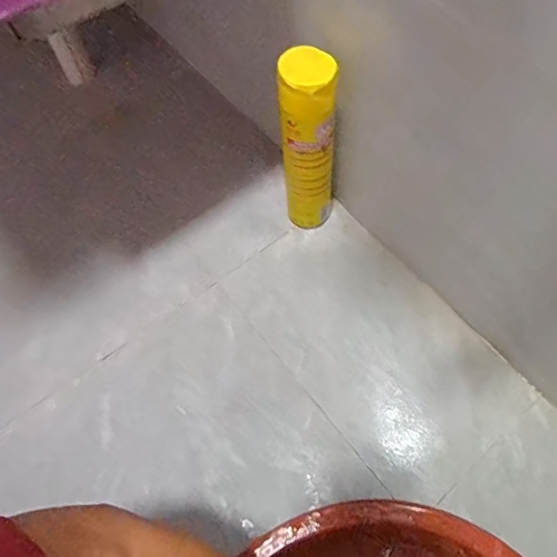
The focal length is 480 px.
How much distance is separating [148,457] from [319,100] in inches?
17.87

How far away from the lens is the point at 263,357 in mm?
648

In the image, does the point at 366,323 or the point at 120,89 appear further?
the point at 120,89

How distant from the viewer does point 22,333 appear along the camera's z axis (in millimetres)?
706

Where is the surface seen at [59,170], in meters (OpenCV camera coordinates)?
(-0.350, -0.176, 0.807)

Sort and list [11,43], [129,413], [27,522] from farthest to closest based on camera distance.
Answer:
[11,43], [129,413], [27,522]

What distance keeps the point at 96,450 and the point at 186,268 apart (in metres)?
0.253

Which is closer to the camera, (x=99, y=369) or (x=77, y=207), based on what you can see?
(x=99, y=369)

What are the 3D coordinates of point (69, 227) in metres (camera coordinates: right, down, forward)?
(-0.324, -0.080, 0.783)

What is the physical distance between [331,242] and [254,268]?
0.118m

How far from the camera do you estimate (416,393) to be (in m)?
0.597

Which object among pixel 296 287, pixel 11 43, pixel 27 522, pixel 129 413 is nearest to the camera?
pixel 27 522

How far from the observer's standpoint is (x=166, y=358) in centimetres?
65.3

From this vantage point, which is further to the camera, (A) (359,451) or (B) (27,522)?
(A) (359,451)

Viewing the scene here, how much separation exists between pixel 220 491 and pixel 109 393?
0.187m

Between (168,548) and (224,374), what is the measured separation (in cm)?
31.5

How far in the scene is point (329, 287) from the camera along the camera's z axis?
0.679 meters

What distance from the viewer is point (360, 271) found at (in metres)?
0.681

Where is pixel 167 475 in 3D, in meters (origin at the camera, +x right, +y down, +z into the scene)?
(-0.124, 0.226, 0.582)

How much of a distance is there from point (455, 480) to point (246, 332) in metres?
0.316

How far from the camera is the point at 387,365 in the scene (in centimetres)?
61.8

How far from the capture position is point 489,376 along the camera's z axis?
588mm

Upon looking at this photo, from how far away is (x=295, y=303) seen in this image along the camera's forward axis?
67.7cm
